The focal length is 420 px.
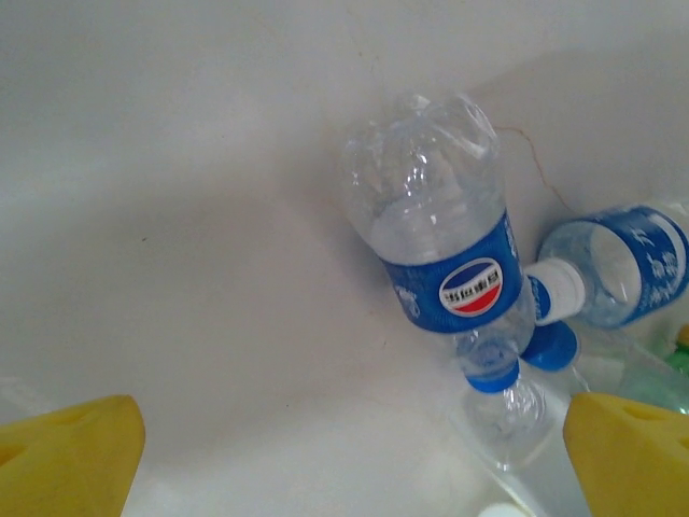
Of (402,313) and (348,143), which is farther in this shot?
(402,313)

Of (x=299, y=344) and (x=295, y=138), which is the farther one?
(x=299, y=344)

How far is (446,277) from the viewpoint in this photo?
160 mm

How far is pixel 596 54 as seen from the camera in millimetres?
242

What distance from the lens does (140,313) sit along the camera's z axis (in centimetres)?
16.4

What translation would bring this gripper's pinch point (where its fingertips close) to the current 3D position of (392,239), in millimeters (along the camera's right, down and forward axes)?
(16, -42, 68)

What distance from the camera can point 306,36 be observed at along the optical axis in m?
0.167

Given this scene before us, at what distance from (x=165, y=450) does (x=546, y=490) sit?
0.199 metres

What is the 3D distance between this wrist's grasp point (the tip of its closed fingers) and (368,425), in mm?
147

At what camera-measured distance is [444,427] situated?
0.839 feet

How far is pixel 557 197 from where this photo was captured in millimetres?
254

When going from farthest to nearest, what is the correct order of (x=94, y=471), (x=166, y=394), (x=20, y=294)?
(x=166, y=394), (x=20, y=294), (x=94, y=471)

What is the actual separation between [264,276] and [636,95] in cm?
26.0

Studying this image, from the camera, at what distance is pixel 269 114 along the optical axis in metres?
0.168

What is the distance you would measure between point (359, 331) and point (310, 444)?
0.208 ft

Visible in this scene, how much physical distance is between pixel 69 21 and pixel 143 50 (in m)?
0.022

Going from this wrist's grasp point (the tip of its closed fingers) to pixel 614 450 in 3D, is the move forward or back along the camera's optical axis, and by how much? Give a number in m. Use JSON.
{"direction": "back", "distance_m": 0.017}

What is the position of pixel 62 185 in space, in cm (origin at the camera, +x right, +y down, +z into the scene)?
(-9.6, -2.5, 14.3)

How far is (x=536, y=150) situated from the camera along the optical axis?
0.237 meters

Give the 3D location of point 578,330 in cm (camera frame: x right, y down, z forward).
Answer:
(13.0, 4.0, 23.4)

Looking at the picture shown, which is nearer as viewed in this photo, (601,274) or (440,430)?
(601,274)

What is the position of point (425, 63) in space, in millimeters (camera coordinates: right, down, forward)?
(37, -90, 194)

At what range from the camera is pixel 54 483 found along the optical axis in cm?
6.9

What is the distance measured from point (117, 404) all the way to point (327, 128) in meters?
0.133

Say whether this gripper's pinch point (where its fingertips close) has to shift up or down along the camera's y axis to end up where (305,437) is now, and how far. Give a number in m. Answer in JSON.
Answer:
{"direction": "down", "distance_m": 0.056}

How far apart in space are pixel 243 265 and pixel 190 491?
108 millimetres

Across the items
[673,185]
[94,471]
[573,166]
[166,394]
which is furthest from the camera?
[673,185]
